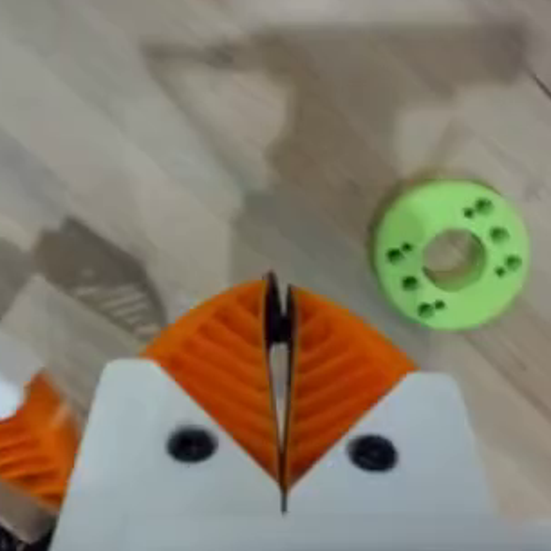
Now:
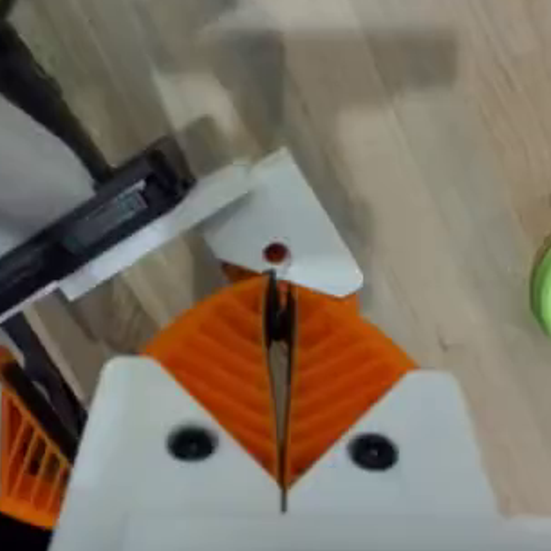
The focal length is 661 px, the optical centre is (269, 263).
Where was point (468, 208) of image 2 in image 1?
[274, 228]
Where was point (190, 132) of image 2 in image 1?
out of view
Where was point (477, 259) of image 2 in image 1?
[308, 272]
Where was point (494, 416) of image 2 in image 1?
hidden
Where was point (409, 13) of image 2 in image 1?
[126, 71]
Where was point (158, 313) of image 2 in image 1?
hidden
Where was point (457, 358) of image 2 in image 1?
hidden
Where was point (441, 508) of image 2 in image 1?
on the gripper
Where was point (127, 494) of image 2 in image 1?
on the gripper
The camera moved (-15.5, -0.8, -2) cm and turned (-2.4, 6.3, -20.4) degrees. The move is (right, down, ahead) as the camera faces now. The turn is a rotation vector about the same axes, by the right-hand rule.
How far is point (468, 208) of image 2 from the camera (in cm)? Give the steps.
In image 1: (274, 228)
Lens distortion: small
Without the rotation = (274, 228) rotated by (2.4, -6.3, 20.4) degrees = (219, 192)
Parallax in x = 219 - 468 = -249 px
Pixels from centre = 219 - 269 = -50 px
Depth = (focal length * move right - pixels from centre * move ahead) / parallax = (661 * (-15.5) - (-50) * (-2)) / (-249) = (-10245.5 - 100) / (-249) = -10345.5 / (-249) = 41.5 cm
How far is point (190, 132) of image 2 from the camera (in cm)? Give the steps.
In image 1: out of view, so can't triangulate
Depth by eye ≈ 39.8 cm
